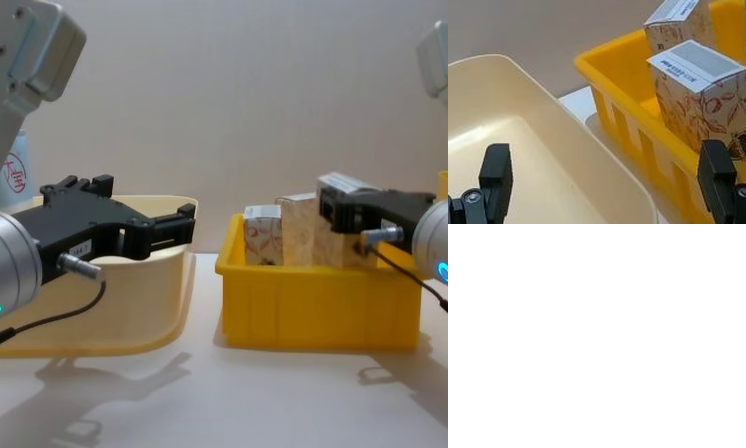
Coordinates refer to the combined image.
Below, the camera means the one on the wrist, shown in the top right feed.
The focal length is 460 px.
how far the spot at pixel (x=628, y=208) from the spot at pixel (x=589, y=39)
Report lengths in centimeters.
Around 28 cm
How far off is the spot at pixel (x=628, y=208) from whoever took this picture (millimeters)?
Around 263 mm
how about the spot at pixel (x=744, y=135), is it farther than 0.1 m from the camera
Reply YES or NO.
YES
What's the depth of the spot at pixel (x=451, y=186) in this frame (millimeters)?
Around 412 mm
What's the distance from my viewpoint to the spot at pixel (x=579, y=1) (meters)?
Around 0.48 m
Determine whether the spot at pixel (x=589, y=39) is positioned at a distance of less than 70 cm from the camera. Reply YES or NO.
YES
